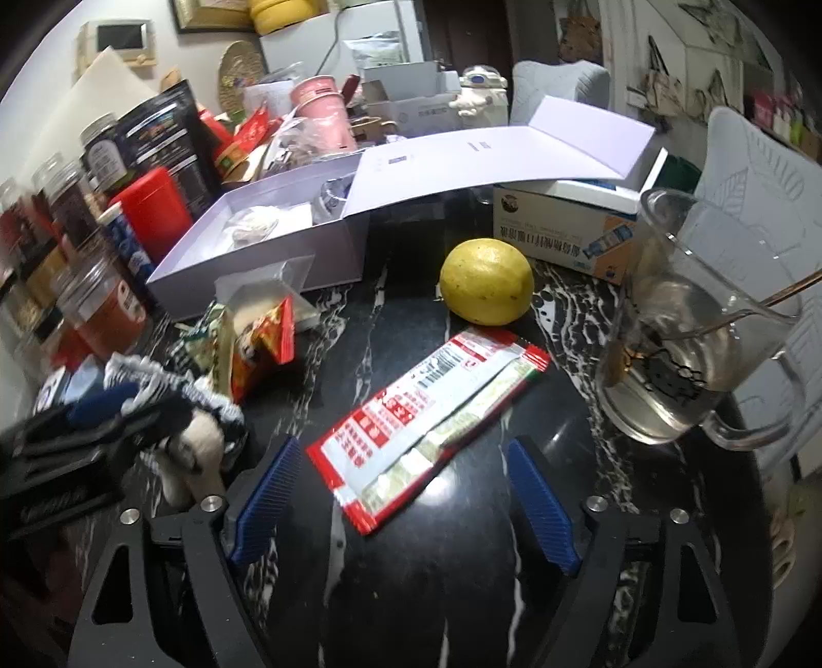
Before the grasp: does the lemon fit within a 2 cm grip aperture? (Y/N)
N.
